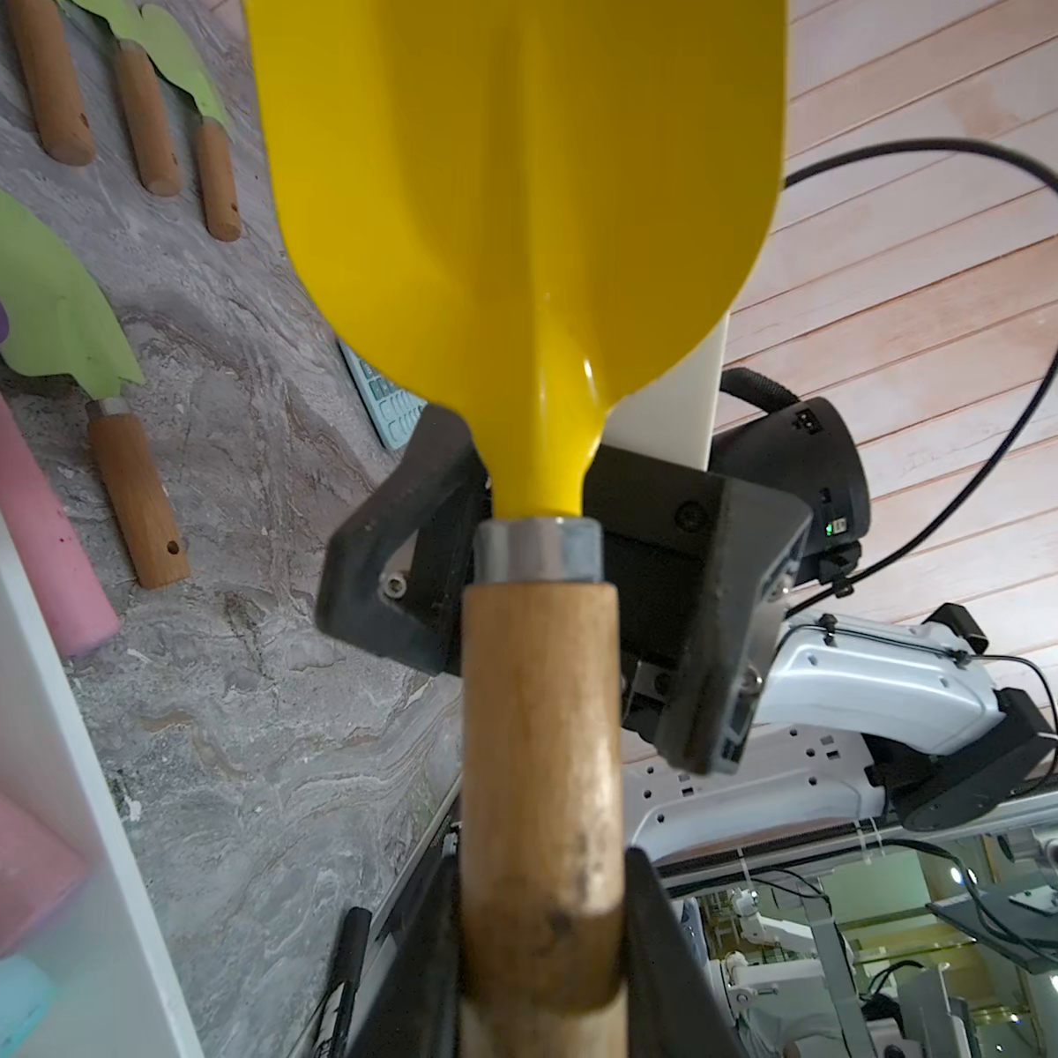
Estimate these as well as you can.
the metal collar at [537, 547] camera range:
7.6 centimetres.
longest extent of the metal collar at [537, 547]:
1.7 centimetres.
